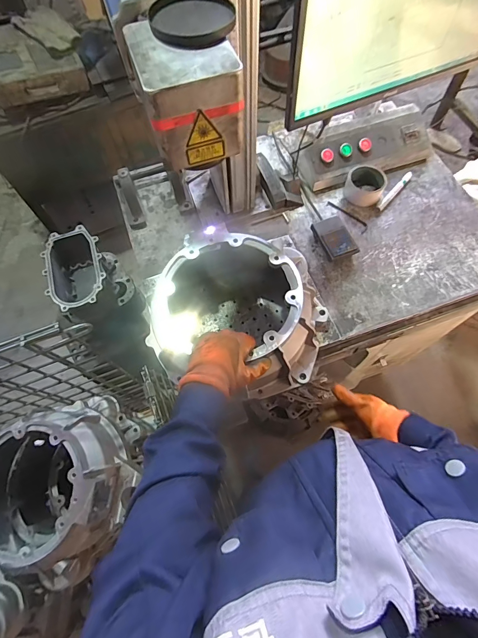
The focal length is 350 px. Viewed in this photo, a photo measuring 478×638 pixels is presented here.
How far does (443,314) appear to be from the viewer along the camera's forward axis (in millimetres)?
756

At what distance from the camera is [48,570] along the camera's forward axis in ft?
2.147

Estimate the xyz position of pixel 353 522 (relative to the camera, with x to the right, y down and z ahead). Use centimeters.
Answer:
(7.6, 13.5, 22.8)

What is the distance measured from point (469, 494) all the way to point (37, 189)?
1762 millimetres

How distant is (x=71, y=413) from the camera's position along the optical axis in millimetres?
757

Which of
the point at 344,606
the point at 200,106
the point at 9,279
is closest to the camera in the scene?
the point at 344,606

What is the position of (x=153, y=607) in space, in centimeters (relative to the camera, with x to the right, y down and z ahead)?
(-6.3, 21.1, 25.3)

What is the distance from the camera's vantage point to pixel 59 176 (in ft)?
4.896

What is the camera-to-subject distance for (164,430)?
1.339 feet

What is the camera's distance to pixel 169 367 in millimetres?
628

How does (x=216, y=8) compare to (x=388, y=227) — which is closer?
(x=216, y=8)

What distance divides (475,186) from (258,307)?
98.8 centimetres

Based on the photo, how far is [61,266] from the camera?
3.635 feet

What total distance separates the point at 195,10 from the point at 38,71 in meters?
1.170

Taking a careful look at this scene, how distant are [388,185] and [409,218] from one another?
0.098 metres

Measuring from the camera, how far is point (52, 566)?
25.69 inches

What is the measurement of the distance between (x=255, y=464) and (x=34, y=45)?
1729mm

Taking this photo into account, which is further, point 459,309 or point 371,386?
point 371,386

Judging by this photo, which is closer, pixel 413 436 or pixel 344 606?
pixel 344 606

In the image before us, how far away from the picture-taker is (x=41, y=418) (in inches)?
28.95

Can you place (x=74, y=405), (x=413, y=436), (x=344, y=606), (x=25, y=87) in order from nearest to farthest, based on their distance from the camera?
(x=344, y=606) < (x=413, y=436) < (x=74, y=405) < (x=25, y=87)

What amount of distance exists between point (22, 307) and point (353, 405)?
1712mm

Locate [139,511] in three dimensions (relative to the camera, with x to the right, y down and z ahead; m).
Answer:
(-0.100, 0.193, 0.346)
